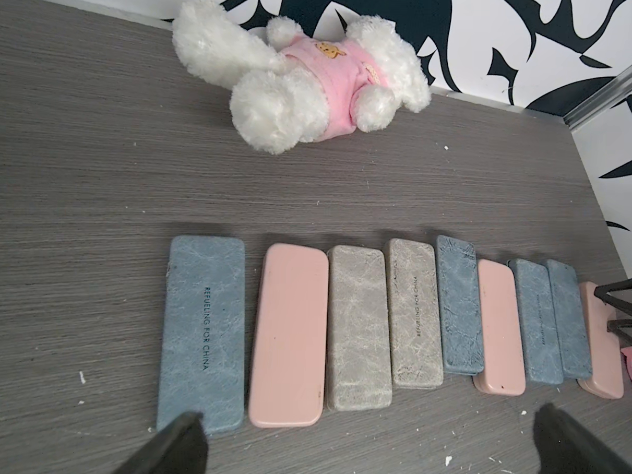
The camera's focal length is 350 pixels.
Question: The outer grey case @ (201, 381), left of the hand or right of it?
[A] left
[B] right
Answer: [A]

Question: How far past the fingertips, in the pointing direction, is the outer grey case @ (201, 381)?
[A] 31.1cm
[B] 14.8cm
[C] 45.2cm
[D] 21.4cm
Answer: [B]

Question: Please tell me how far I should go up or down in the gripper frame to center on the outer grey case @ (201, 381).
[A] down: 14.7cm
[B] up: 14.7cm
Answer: [A]

